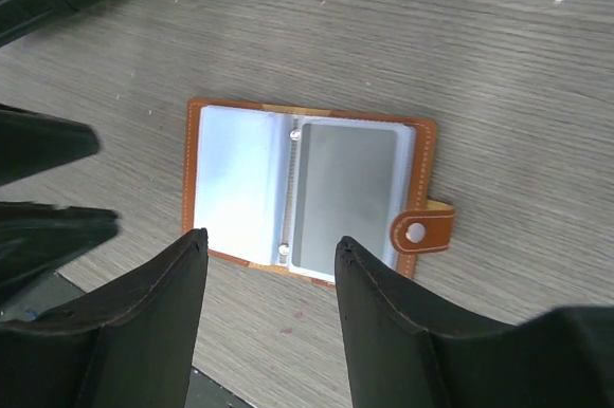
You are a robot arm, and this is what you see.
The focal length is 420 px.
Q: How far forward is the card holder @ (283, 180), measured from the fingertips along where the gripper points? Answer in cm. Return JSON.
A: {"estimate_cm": 8.1}
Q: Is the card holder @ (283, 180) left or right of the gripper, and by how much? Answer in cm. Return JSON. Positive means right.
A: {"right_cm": 0.6}
